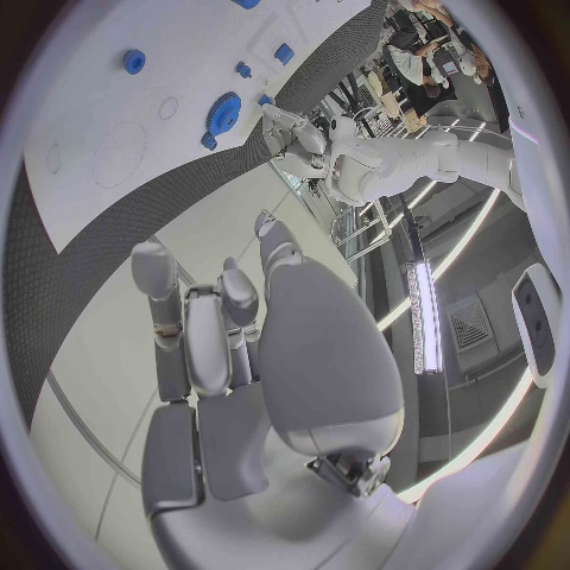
> Where along the depth axis is pixel (311, 236), counting from the camera in inches?
57.6
> How far is pixel (271, 198) from me, looking through this camera in inches?
54.8
> Estimate how far from the lens pixel (217, 215) is. (in inches)
44.3
> How far does the camera sit from pixel (213, 198) in inches?
43.0
> Quick check: how far is pixel (217, 215) from pixel (271, 198) in inches?
20.4
